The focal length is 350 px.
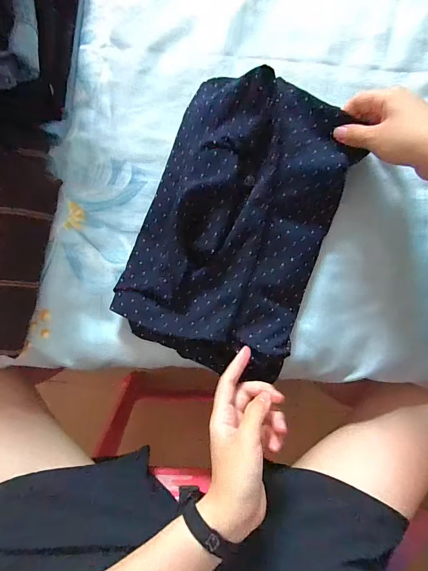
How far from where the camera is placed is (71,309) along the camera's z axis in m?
0.40

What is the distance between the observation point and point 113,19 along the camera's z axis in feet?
1.33

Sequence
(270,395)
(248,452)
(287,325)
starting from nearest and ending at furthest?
(248,452), (270,395), (287,325)

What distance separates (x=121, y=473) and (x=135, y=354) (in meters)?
0.18

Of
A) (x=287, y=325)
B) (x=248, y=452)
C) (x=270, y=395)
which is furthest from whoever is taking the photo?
(x=287, y=325)

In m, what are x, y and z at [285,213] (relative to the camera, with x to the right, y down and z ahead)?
(0.074, -0.074, 0.360)

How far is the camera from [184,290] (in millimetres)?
370

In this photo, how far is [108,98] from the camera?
1.327ft

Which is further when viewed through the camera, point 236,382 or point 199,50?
point 199,50

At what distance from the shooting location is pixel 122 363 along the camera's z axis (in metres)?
0.41

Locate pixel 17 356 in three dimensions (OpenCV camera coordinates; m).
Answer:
(-0.224, 0.081, 0.393)

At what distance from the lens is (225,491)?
11.14 inches

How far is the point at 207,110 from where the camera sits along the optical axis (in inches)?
14.14

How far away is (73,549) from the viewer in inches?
15.41

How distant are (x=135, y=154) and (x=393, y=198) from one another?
0.30 metres

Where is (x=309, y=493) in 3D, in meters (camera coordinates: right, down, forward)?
(0.106, 0.232, 0.385)

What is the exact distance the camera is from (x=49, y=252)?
40.1 centimetres

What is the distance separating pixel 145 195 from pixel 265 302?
0.18 metres

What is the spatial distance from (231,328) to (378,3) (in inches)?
16.15

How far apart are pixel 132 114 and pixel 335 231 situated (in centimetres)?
27.1

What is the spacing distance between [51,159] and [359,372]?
1.437 ft

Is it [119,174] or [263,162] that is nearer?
[263,162]

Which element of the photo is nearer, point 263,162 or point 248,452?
point 248,452
